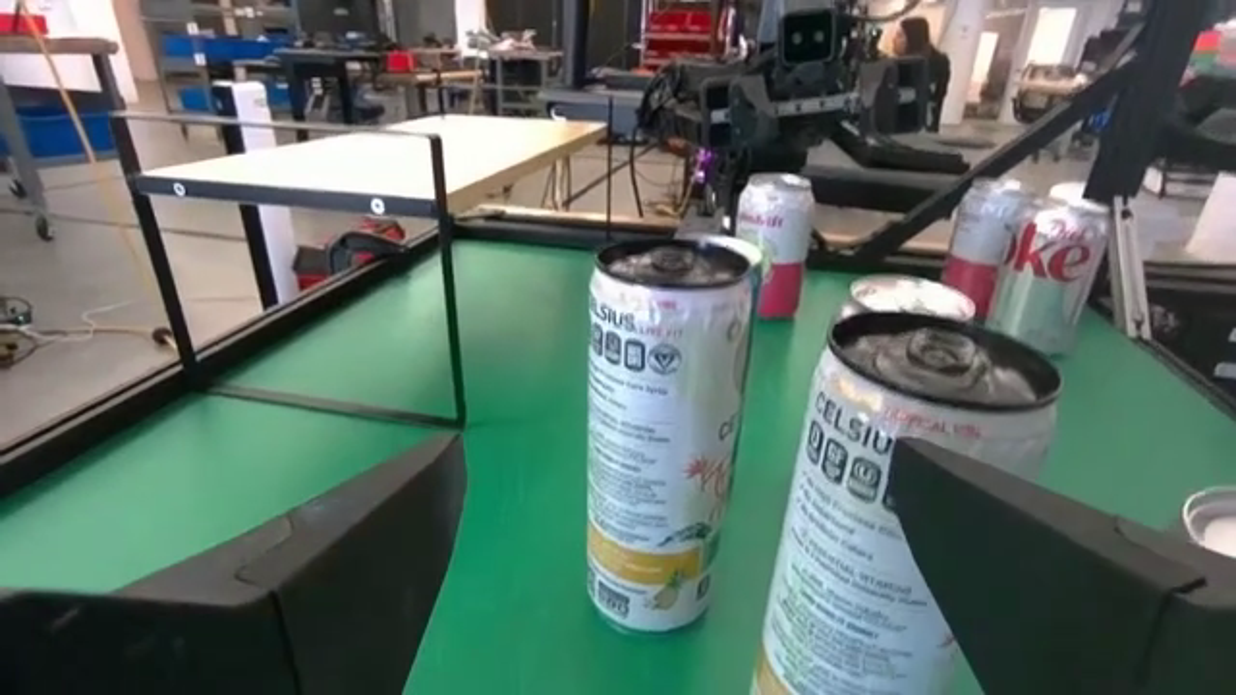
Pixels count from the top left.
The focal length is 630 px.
Q: If you flipped this picture across its vertical axis, on which side of the white can seen at (671,298) would the silver Diet Coke can seen at (1057,248) be: right or left?
A: left
Q: Suppose someone stood far beyond both objects, looking straight back toward the camera. Which would be nearer to them, the white can seen at (671,298) or the silver Diet Coke can seen at (1057,248)?
A: the silver Diet Coke can
Q: Which way, leftward or rightward in the camera's view, must the silver Diet Coke can seen at (1057,248) be slid to knock into the white can seen at (671,298)?
A: leftward
